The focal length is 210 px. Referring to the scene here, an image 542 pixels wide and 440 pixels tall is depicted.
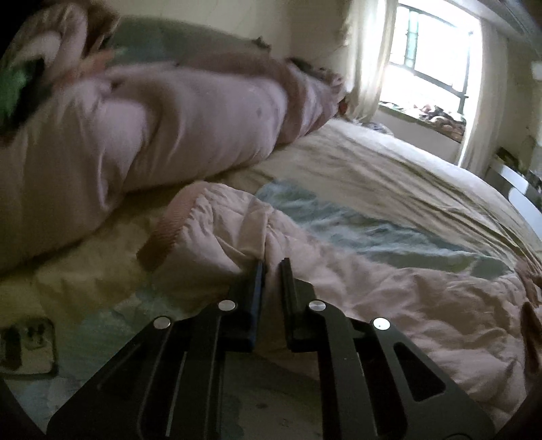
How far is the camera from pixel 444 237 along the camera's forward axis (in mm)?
296

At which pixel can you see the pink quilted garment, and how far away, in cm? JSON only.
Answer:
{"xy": [390, 287], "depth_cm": 17.8}

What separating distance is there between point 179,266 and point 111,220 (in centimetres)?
24.3

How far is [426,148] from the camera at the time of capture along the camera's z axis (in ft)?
6.114

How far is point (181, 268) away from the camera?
10.1 cm

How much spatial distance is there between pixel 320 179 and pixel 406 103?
2.598 m

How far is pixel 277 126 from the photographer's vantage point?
438 millimetres

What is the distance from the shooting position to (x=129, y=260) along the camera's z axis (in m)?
0.199

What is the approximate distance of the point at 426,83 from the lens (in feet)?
6.087

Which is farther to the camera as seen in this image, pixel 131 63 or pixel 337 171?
pixel 337 171

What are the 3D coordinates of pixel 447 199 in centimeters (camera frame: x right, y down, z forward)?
(53.2, -4.8, 45.7)

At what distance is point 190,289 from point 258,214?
0.075 metres

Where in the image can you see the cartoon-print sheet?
[101,325]

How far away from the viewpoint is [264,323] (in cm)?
10.4

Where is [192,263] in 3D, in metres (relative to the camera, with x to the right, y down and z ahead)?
(-0.041, 0.025, 0.102)

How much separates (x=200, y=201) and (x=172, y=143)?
167mm

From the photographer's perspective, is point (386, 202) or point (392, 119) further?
point (392, 119)

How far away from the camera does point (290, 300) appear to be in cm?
8.4

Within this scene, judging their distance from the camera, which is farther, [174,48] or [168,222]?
[174,48]
